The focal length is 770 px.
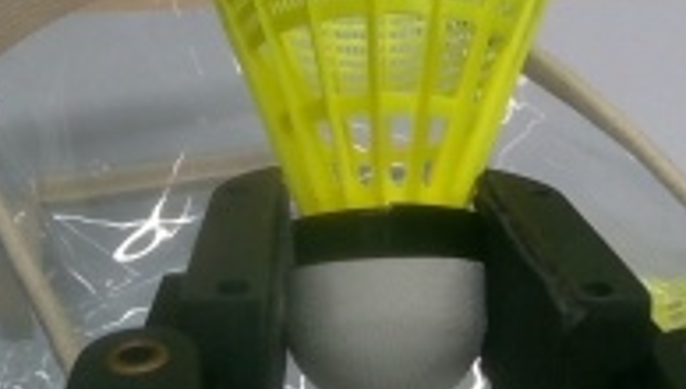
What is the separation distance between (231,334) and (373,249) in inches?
0.85

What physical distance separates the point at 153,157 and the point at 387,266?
252 millimetres

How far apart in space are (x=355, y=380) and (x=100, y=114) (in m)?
0.265

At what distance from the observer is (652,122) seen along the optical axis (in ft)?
1.296

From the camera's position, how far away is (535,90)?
38.6 cm

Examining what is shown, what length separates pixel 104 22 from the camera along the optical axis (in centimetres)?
34.7

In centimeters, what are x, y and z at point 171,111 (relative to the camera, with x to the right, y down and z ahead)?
(-7.6, -3.7, 33.3)

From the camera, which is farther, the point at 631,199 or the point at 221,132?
the point at 631,199

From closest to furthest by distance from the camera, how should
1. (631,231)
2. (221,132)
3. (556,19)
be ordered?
(221,132) → (631,231) → (556,19)

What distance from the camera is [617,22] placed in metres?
0.420

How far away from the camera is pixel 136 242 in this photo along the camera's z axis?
306 millimetres

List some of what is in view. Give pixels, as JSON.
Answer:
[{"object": "clear plastic bag", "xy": [86, 203]}]

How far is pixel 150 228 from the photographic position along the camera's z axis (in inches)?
12.16

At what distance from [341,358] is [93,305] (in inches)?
8.96

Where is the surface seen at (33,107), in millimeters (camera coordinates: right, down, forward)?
(-132, -37, 319)

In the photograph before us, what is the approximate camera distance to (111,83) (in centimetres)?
33.3

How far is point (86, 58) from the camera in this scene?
33.6 centimetres

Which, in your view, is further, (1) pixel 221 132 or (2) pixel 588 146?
(2) pixel 588 146
